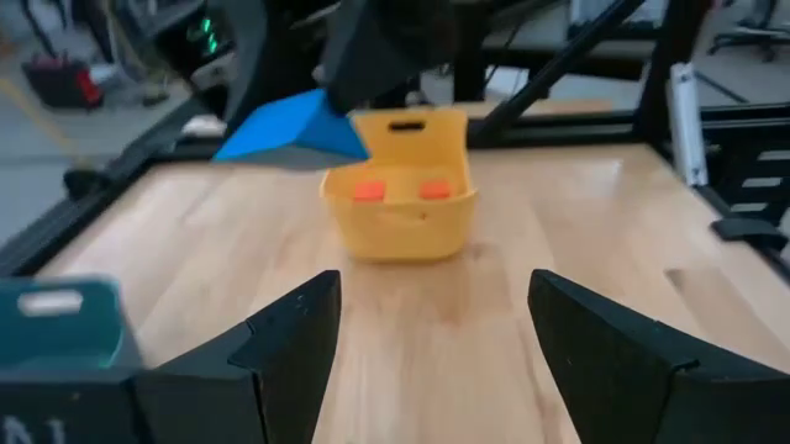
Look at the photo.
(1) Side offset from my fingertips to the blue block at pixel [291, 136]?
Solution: 1.5 inches to the left
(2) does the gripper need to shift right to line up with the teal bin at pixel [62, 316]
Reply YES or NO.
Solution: NO
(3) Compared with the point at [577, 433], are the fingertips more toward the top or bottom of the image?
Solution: top
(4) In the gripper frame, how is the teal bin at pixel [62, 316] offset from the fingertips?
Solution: 10.3 inches to the left, 4.3 inches down, 6.2 inches forward
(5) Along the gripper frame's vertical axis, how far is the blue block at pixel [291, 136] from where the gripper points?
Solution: 1.6 inches up
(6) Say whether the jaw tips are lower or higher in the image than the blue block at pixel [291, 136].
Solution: lower
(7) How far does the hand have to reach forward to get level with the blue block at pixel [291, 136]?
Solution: 0.5 inches
